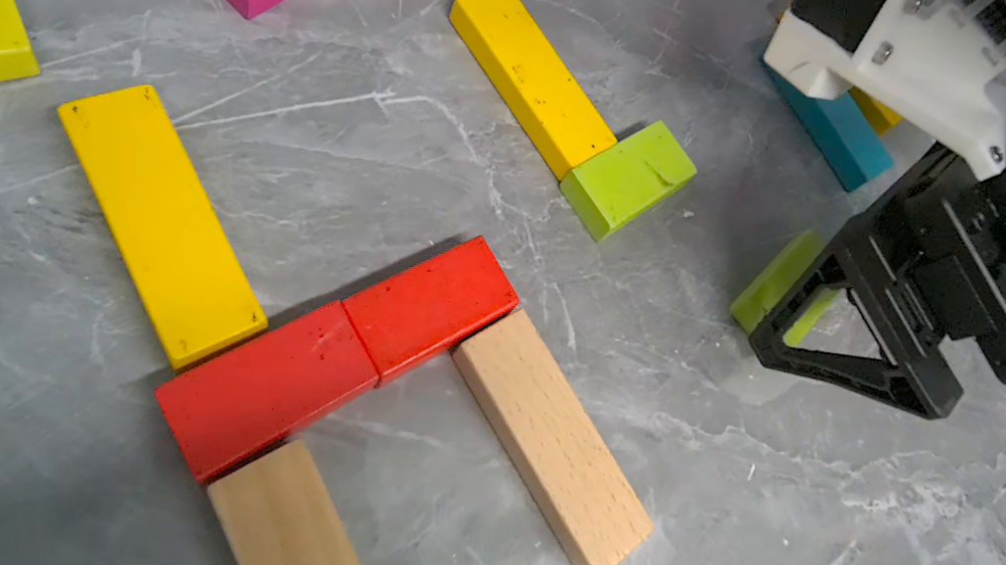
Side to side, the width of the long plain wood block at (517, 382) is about 0.031 metres.
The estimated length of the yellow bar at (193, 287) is 0.091 metres.
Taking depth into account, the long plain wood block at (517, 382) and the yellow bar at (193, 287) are 0.111 metres apart.
